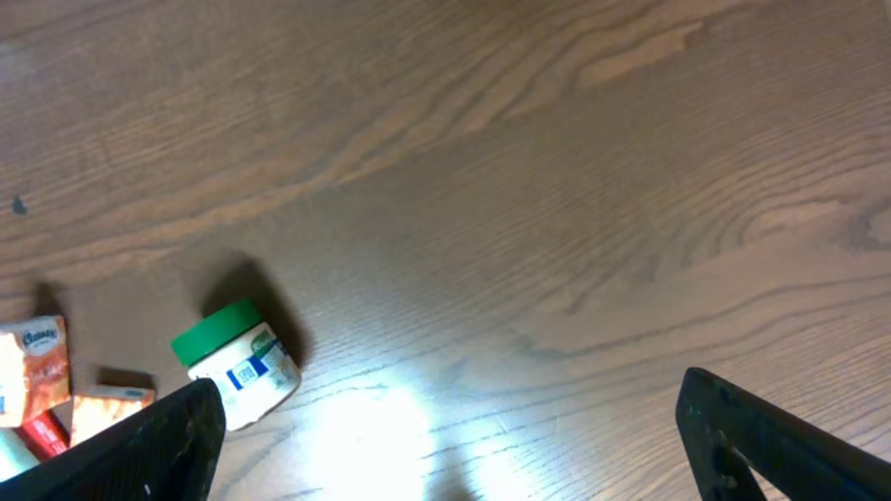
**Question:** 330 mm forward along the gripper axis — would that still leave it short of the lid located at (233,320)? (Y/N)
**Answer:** N

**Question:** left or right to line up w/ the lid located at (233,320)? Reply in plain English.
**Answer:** Left, judging by the image.

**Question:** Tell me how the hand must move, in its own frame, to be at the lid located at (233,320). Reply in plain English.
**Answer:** Shift 159 mm to the left, 120 mm down and 214 mm forward.

